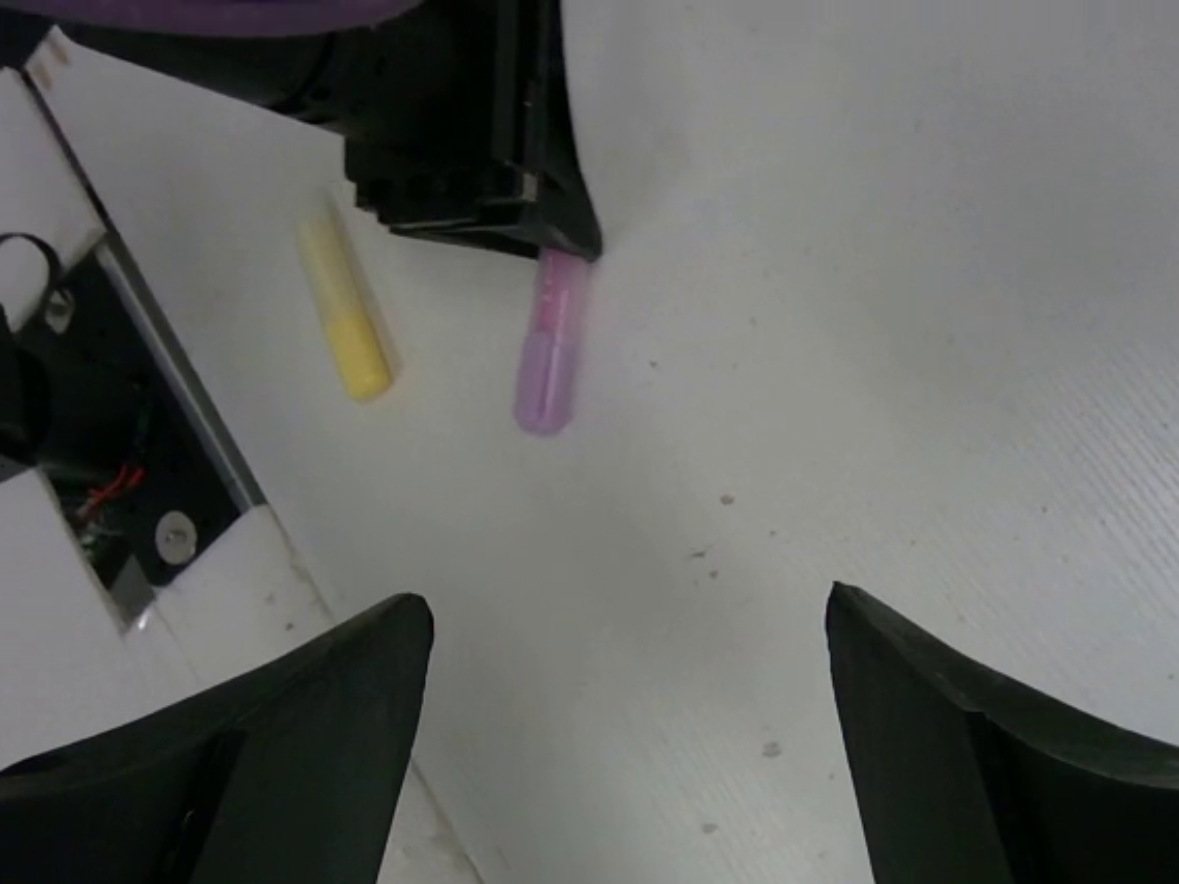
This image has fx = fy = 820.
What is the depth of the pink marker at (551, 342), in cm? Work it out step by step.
Real size ≈ 2.6 cm
Edge pixels: (526, 339), (582, 347)
Size in the image = √((582 − 526)² + (347 − 339)²) = 57 px
Distance from the camera = focal length × real size ÷ size in the image = 820 × 2.6 ÷ 57 = 37.4 cm
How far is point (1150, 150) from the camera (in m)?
0.306
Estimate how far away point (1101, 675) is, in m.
0.309
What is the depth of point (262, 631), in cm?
44.1
